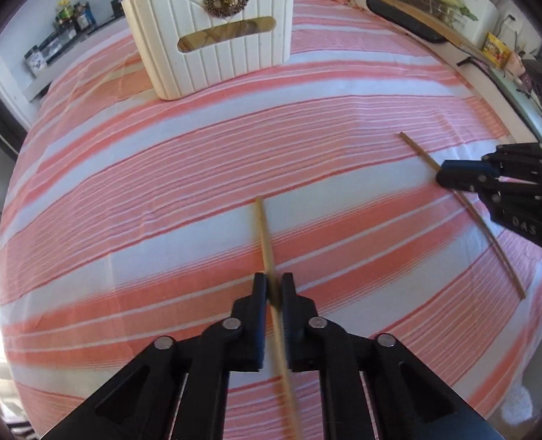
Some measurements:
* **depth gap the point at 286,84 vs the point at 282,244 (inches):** 2
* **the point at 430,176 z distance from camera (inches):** 6
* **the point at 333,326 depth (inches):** 3
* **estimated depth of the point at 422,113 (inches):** 7
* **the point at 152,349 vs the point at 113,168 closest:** point at 152,349
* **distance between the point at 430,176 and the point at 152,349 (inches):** 9
